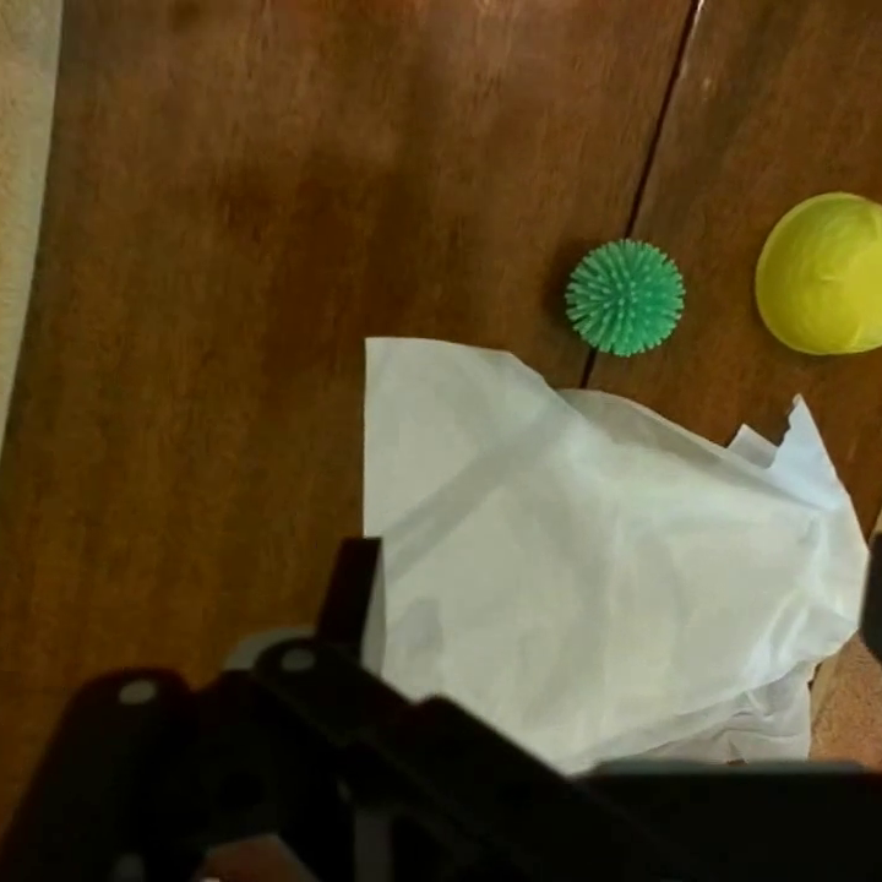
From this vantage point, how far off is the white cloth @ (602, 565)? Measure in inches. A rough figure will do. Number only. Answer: 13
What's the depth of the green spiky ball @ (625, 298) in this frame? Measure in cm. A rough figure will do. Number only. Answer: 30
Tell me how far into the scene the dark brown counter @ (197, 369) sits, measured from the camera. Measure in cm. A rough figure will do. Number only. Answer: 31
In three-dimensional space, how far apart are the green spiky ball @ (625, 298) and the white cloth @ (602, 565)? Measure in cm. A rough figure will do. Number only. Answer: 10
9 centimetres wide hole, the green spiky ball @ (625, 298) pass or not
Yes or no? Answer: Yes.
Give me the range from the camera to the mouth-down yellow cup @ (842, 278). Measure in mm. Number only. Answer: 304
